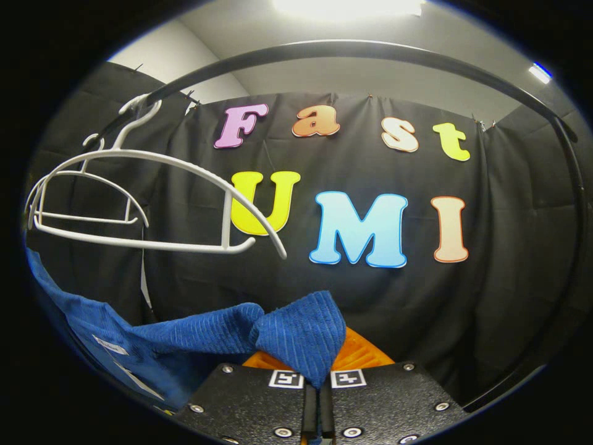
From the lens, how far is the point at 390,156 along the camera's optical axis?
0.706 metres

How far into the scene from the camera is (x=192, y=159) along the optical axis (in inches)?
37.33

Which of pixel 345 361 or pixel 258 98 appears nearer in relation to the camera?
pixel 345 361

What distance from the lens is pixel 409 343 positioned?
1.769 ft

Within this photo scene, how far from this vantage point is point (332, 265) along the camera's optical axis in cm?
66.7

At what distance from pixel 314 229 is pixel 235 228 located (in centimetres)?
32.2

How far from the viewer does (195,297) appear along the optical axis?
769 millimetres

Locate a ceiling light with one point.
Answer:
(347, 6)

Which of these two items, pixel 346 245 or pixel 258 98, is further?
pixel 258 98

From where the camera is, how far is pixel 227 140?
0.917 metres

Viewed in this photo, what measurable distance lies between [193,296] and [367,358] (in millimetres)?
925

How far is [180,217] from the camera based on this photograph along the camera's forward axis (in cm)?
86.9

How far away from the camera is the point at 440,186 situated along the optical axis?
2.051ft

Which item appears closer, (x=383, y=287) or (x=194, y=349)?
(x=194, y=349)

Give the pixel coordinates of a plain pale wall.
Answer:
(353, 71)

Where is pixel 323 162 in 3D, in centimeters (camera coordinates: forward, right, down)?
(77.2, 10.8, -27.8)

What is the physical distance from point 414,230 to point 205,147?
1.101m

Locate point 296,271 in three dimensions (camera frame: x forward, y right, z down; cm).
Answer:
(69.4, -0.3, 19.8)

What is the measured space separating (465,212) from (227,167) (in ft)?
3.554
